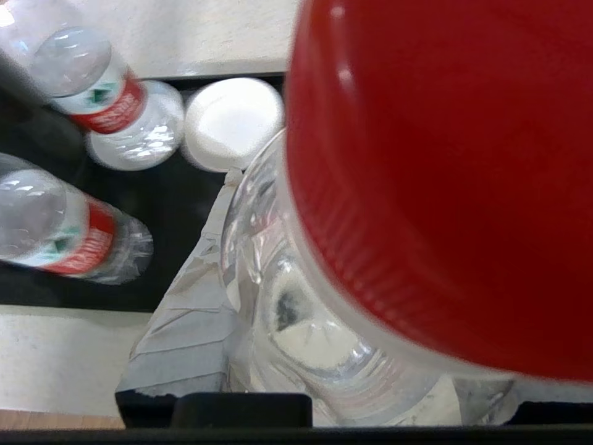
point (90,130) depth:
41.2 centimetres.
depth of point (48,262):
30.0 centimetres.
lens-to-point (152,110) distance:
40.5 centimetres.
